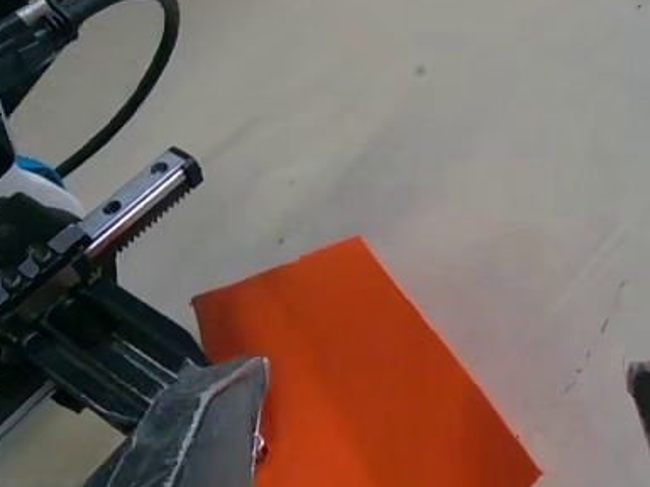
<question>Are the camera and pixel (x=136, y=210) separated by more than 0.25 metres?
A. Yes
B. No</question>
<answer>B. No</answer>
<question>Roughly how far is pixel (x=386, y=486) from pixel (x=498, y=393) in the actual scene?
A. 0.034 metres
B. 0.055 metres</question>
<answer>A. 0.034 metres</answer>
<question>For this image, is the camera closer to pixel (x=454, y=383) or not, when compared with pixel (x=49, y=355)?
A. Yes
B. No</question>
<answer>A. Yes</answer>
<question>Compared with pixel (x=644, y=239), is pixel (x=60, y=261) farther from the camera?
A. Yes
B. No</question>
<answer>A. Yes</answer>
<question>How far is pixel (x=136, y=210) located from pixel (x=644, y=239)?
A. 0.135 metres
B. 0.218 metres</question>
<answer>A. 0.135 metres</answer>
